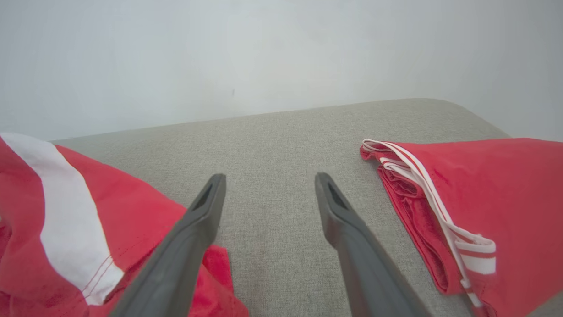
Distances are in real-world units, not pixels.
From point (242, 102) to point (64, 13) it is 42 centimetres.
The vector from point (514, 180) to point (41, 66) has a length of 87 centimetres.
In this photo, of point (507, 264) and point (64, 13), the one closer to the camera is point (507, 264).
The distance between the lens and point (514, 180) is 18 centimetres.
The z-distance from the camera to point (395, 77) is 51 centimetres.
Looking through the camera, point (41, 66) is about 50 centimetres away.
A string stretched from point (507, 264) to point (395, 77) would measure 47 centimetres.
By my estimate, point (242, 102) is 55 centimetres from the camera.
